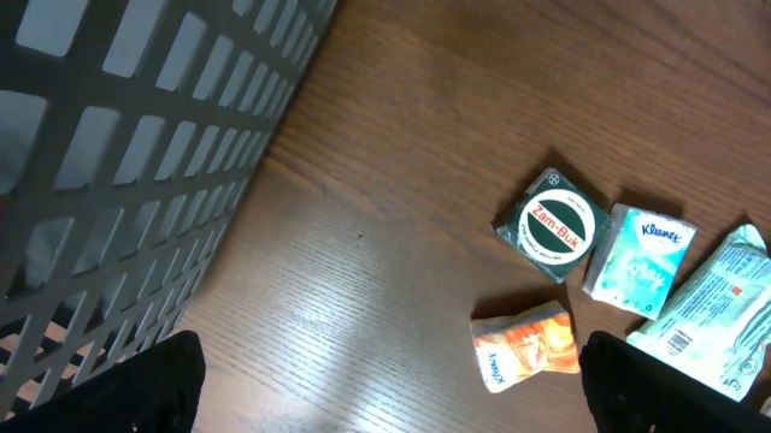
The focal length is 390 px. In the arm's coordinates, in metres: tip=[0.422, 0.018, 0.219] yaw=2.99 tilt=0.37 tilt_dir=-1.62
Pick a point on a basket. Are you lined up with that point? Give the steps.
Basket: pixel (145, 120)
Going straight down, the gripper lands at: (397, 233)
Error right in the picture ≈ -0.083 m
Error up in the picture ≈ 0.061 m
Picture right, in the arm's axes = (cos(yaw), sin(yaw)) = (cos(2.99), sin(2.99)) = (-0.989, 0.151)
Picture up, in the arm's axes = (-sin(yaw), cos(yaw)) = (-0.151, -0.989)
Move = error right × picture right + error up × picture up = -0.083 × (-0.989, 0.151) + 0.061 × (-0.151, -0.989) = (0.073, -0.073) m
Target = tip + move = (0.422, 0.018) + (0.073, -0.073) = (0.495, -0.055) m
Length of the move = √(0.073² + (-0.073)²) = 0.103 m
Lined up (within 0.02 m)? 0.103 ≥ 0.02, so no
